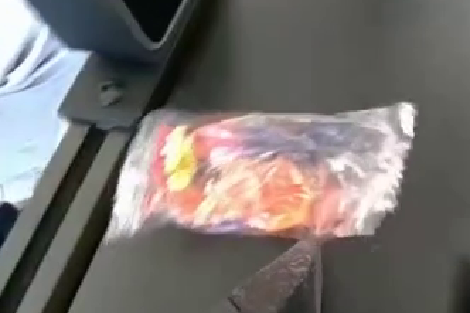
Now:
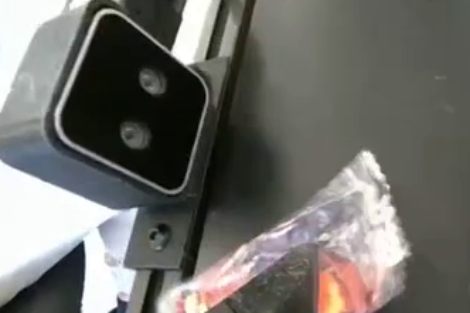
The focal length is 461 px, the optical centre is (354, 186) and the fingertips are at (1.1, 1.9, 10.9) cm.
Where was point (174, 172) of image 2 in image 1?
[157, 25]
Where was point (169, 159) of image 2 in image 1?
[157, 9]
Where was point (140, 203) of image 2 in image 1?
[102, 47]
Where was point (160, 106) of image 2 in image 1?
out of view
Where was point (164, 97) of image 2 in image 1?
out of view
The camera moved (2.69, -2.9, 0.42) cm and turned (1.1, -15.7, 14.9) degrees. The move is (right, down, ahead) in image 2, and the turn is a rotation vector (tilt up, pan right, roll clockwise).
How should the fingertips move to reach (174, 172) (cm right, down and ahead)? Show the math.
Same point in image 1: (157, 25)
Lens distortion: small
Without the rotation = (157, 25) rotated by (-1.1, 15.7, -14.9) degrees = (263, 83)
Shift in x = 263 - 174 = 89 px
Pixels from centre = 263 - 354 = -91 px
Depth = (focal length × move right - pixels from centre × move ahead) / shift = (461 × 2.69 - (-91) × 0.42) / 89 = (1240.09 - (-38.22)) / 89 = 1278.31 / 89 = 14.4 cm
Right of the camera = (x - centre x) × depth / focal length = (174 - 354) × 14.4 / 461 = -5.6 cm
Down from the camera = (y - centre y) × depth / focal length = (172 - 186) × 14.4 / 461 = -0.4 cm
From the fingertips = (right, down, depth) - fingertips = (-5.6, -0.4, 14.4) - (1.1, 1.9, 10.9) = (-6.7, -2.3, 3.5) cm
Between the fingers? no
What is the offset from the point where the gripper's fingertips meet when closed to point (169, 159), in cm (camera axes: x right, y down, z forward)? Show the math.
Same point in image 1: (157, 9)
Lens distortion: small
Without the rotation = (157, 9) rotated by (-1.1, 15.7, -14.9) degrees = (260, 69)
Shift in x = 260 - 169 = 91 px
Pixels from centre = 260 - 354 = -94 px
Depth = (focal length × move right - pixels from centre × move ahead) / shift = (461 × 2.69 - (-94) × 0.42) / 91 = (1240.09 - (-39.48)) / 91 = 1279.57 / 91 = 14.1 cm
Right of the camera = (x - centre x) × depth / focal length = (169 - 354) × 14.1 / 461 = -5.7 cm
Down from the camera = (y - centre y) × depth / focal length = (159 - 186) × 14.1 / 461 = -0.8 cm
From the fingertips = (right, down, depth) - fingertips = (-5.7, -0.8, 14.1) - (1.1, 1.9, 10.9) = (-6.8, -2.7, 3.2) cm
Between the fingers? no
